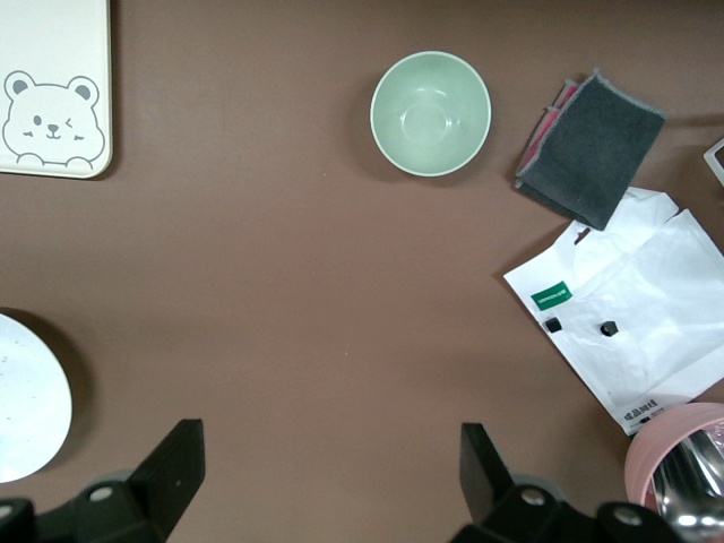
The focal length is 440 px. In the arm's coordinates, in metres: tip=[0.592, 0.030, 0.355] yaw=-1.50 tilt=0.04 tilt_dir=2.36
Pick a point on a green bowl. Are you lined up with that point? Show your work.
Green bowl: pixel (431, 101)
Where the gripper would land: (360, 281)
Offset right in the picture ≈ 0.079 m
Offset up in the picture ≈ 0.201 m
Picture right, in the arm's axes = (cos(yaw), sin(yaw)) = (cos(-1.50), sin(-1.50)) = (0.071, -0.997)
Picture up, in the arm's axes = (-sin(yaw), cos(yaw)) = (0.997, 0.071)
Move = offset right × picture right + offset up × picture up = 0.079 × (0.071, -0.997) + 0.201 × (0.997, 0.071) = (0.206, -0.064) m
Target = tip + move = (0.592, 0.030) + (0.206, -0.064) = (0.798, -0.034) m
Length of the move = √(0.206² + (-0.064)²) = 0.216 m
Lined up (within 0.02 m)? 0.216 ≥ 0.02, so no
